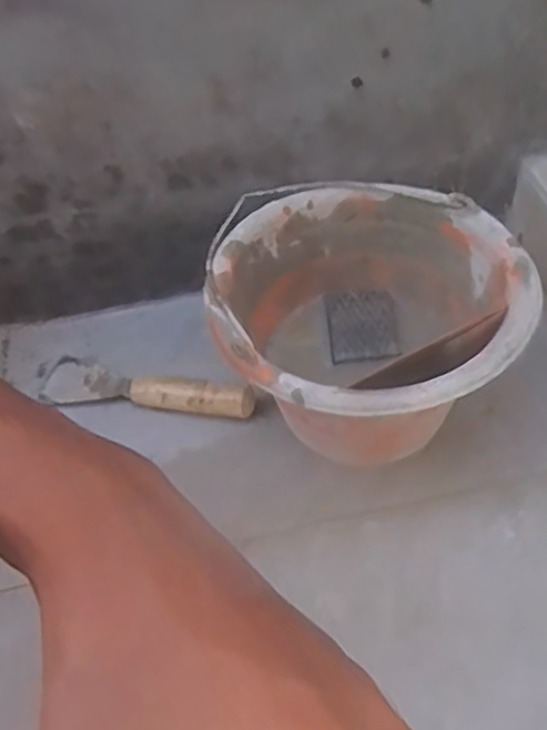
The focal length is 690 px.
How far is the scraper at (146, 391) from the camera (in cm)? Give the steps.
Edges: (39, 379), (255, 395)
Physical span ~ 21.7 cm
Apparent span = sqrt((255 - 39)**2 + (395 - 379)**2) = 217 px
Distance = focal length * physical span / apparent span = 690 * 21.7 / 217 = 69.0 cm
